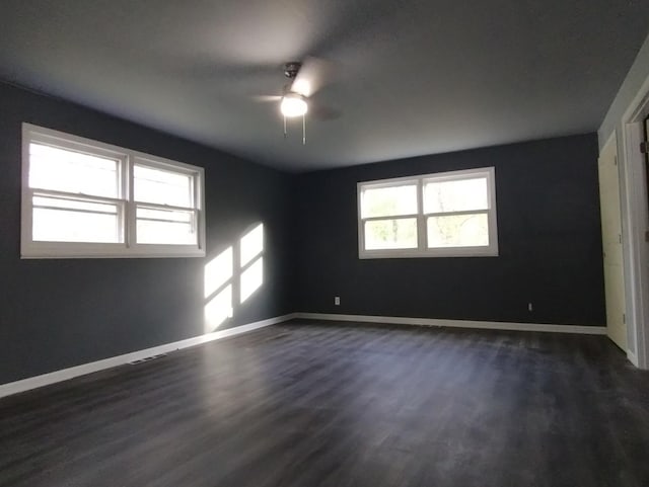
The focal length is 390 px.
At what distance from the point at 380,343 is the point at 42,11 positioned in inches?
165

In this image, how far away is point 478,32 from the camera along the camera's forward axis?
2.62 m

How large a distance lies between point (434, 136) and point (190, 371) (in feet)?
12.8

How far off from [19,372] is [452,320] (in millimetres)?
5056

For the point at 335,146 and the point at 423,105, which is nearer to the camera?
the point at 423,105

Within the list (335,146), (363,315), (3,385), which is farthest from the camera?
(363,315)

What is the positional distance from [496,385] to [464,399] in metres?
0.46

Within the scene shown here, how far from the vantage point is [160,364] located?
12.8 feet

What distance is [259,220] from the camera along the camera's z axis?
6176 mm

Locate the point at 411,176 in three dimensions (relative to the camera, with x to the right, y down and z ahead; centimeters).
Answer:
(135, -104, 603)

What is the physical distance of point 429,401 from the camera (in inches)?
107

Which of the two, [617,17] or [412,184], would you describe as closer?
[617,17]

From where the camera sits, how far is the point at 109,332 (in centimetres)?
388

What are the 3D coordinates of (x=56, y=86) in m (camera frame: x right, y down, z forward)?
(-2.29, -1.34, 3.32)

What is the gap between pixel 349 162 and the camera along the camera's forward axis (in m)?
6.25

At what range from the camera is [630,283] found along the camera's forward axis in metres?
3.51

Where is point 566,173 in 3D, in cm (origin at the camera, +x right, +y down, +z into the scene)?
(318, -92, 510)

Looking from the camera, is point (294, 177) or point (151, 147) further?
point (294, 177)

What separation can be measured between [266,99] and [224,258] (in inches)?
98.1

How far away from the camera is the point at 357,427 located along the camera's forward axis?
2.33 meters

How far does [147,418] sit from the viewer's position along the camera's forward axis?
254cm

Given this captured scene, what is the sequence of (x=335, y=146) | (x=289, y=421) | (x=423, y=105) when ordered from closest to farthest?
1. (x=289, y=421)
2. (x=423, y=105)
3. (x=335, y=146)

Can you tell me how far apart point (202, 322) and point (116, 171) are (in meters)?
2.08
